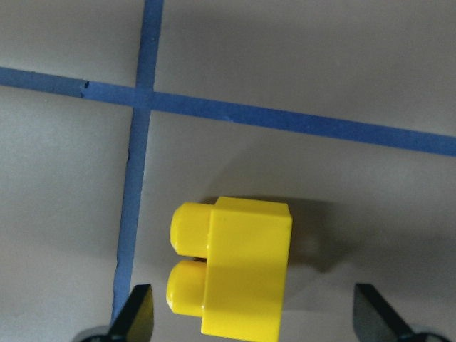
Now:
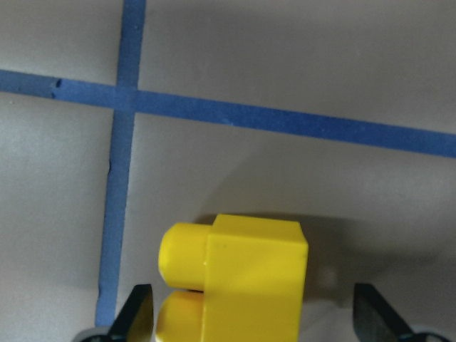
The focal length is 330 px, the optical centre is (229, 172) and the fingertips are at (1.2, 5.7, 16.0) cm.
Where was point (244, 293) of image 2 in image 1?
[240, 259]
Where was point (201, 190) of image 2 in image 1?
[206, 176]
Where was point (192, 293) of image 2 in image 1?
[197, 261]
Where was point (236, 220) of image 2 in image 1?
[234, 201]
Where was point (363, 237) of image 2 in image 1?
[341, 216]
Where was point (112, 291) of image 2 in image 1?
[128, 262]
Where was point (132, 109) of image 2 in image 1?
[149, 107]
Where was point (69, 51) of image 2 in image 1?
[96, 58]
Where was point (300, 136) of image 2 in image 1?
[288, 131]
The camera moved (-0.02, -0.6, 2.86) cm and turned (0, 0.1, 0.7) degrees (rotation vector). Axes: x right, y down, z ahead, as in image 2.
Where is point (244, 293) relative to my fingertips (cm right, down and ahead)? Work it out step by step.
Match in image 1: (240, 259)
Lens distortion: small
With the camera's turn undone = (240, 259) rotated by (0, -0.1, -0.7) degrees = (240, 259)
Disparity in y = 259 - 293 = -34 px
Pixels from centre = 259 - 172 = 87 px
Depth = (focal length * move down - pixels from centre * move ahead) / disparity = (330 * (-0.6) - 87 * 2.86) / (-34) = (-198 - 248.82) / (-34) = -446.82 / (-34) = 13.1 cm
Right of the camera = (x - centre x) * depth / focal length = (244 - 229) * 13.1 / 330 = 0.6 cm
Down from the camera = (y - centre y) * depth / focal length = (293 - 172) * 13.1 / 330 = 4.8 cm
Offset = (right, down, depth) - fingertips = (0.6, 4.8, 13.1) - (1.2, 5.7, 16.0) = (-0.6, -0.9, -2.9) cm
Would closing now pinch that exact spot? maybe
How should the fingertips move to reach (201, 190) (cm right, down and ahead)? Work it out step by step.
Match in image 1: (206, 176)
Lens distortion: small
With the camera's turn undone = (206, 176) rotated by (0, -0.1, -0.7) degrees = (205, 176)
Disparity in y = 176 - 190 = -14 px
Pixels from centre = 176 - 172 = 4 px
Depth = (focal length * move down - pixels from centre * move ahead) / disparity = (330 * (-0.6) - 4 * 2.86) / (-14) = (-198 - 11.44) / (-14) = -209.44 / (-14) = 15.0 cm
Right of the camera = (x - centre x) * depth / focal length = (201 - 229) * 15.0 / 330 = -1.3 cm
Down from the camera = (y - centre y) * depth / focal length = (190 - 172) * 15.0 / 330 = 0.8 cm
Offset = (right, down, depth) - fingertips = (-1.3, 0.8, 15.0) - (1.2, 5.7, 16.0) = (-2.5, -4.9, -1.0) cm
Would closing now pinch that exact spot? no
